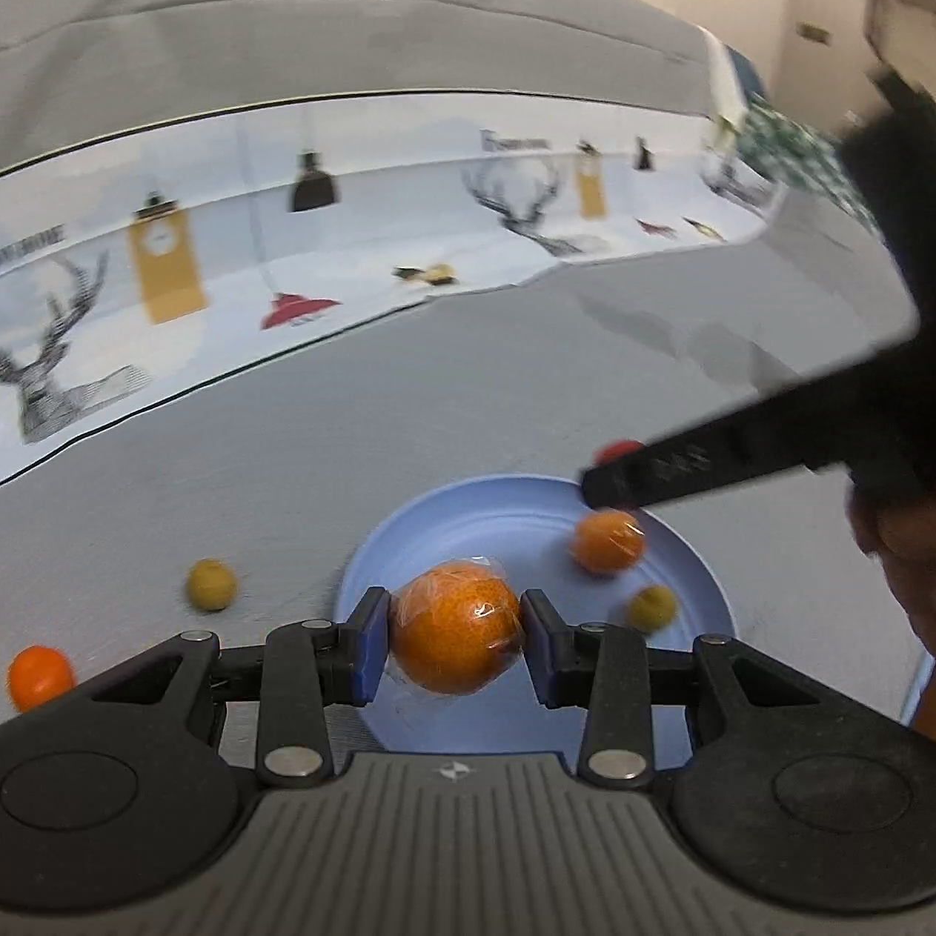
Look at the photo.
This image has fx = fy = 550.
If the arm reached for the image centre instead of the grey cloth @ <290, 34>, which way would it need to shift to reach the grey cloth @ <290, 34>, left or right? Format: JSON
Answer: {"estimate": "left"}
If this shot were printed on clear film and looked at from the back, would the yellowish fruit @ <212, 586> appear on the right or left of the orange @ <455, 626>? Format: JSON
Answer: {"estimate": "right"}
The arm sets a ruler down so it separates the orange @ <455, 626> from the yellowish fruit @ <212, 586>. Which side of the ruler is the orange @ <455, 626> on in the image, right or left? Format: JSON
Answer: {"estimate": "right"}
